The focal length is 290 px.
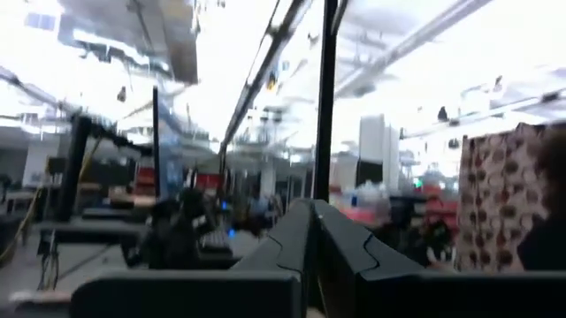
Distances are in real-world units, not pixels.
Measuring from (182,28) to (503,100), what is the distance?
166.05 inches

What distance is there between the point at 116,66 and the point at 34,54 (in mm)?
935

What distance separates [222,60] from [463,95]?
343.1 cm

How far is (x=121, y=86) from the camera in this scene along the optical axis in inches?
164.20

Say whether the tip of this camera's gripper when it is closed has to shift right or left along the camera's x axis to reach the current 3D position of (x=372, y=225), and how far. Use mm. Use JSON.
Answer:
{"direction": "right", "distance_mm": 646}

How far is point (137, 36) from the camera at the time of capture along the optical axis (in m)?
3.62

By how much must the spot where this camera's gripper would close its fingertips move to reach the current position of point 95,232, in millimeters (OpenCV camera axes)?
(-659, 224, 862)

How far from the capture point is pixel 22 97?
3.92m

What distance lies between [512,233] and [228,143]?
12.651 ft

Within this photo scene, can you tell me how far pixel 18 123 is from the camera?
3.92 metres

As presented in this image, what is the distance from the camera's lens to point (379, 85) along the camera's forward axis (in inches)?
164.32

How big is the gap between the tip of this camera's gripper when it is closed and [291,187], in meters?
4.62

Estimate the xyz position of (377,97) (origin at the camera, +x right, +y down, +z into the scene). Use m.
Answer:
(1.394, -0.978, 4.356)

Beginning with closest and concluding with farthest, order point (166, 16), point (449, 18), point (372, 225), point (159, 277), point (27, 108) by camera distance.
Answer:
point (159, 277)
point (372, 225)
point (449, 18)
point (166, 16)
point (27, 108)

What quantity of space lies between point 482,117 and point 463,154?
1.93 m

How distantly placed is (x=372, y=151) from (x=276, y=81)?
1.76 m

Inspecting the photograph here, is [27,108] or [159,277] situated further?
[27,108]

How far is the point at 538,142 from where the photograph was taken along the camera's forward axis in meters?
1.75

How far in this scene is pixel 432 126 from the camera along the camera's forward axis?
13.740 ft

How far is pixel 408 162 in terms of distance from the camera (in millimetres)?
4243

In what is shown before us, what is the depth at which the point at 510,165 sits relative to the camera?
192.6 centimetres

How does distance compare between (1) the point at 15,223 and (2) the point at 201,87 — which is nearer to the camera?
(1) the point at 15,223

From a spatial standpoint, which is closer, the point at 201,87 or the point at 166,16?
the point at 166,16

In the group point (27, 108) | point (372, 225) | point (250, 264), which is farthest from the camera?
point (27, 108)

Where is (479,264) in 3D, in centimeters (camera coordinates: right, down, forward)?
(146.3, 77.5, 213.8)

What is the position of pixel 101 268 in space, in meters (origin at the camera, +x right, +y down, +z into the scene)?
(-2.095, 1.210, 3.226)

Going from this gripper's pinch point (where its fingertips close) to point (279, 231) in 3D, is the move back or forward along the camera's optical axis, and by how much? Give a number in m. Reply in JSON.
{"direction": "back", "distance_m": 0.032}
